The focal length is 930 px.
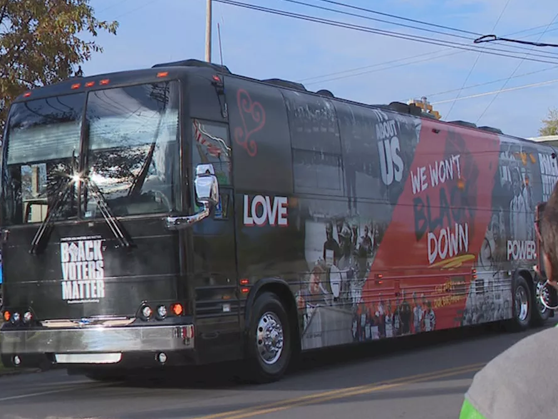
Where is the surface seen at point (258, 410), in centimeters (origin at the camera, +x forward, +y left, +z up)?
(911, 20, -196)

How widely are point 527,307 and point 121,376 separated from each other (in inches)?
368

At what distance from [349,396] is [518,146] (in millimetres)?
10288

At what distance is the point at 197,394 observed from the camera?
1038cm

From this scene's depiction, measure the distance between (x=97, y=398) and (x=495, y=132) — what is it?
10.6 metres

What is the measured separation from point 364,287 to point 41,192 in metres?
4.79

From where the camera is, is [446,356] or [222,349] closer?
[222,349]

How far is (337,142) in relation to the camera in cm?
1298

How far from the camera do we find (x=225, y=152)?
10799 mm

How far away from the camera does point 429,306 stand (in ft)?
48.7

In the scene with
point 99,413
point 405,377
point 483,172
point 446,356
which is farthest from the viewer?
point 483,172

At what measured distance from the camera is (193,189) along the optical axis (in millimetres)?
10095

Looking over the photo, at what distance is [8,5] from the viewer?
713 inches

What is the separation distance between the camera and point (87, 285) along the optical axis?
34.1 feet

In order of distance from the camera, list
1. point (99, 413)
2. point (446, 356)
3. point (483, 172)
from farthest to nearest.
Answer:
point (483, 172)
point (446, 356)
point (99, 413)

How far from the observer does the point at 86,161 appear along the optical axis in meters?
10.6

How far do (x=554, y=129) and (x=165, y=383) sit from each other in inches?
2648

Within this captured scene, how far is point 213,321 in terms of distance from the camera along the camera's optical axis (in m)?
10.2

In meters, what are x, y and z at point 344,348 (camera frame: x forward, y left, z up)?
(15.56, -1.10, -2.32)

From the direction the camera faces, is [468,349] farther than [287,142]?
Yes

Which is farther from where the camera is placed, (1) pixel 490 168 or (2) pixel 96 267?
(1) pixel 490 168

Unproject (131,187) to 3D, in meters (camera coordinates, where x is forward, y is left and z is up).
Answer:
(10.28, 1.62, 0.24)

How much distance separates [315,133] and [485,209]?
18.6 feet
